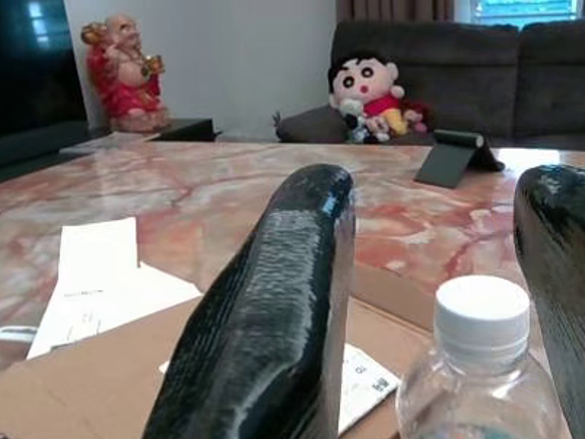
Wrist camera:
Between point <288, 305> and point <525, 362>, the one that lies farther from the camera is point <525, 362>.
Between point <207, 238> and point <398, 336>, the one that lies farther from the camera is point <207, 238>.
Between point <13, 406> and point <186, 293>, the one that lies farther from the camera is point <186, 293>.
Point <207, 238> and point <525, 362> sit about 476 mm from each other.
From where the picture was taken, point <380, 276> is about 444 mm away.
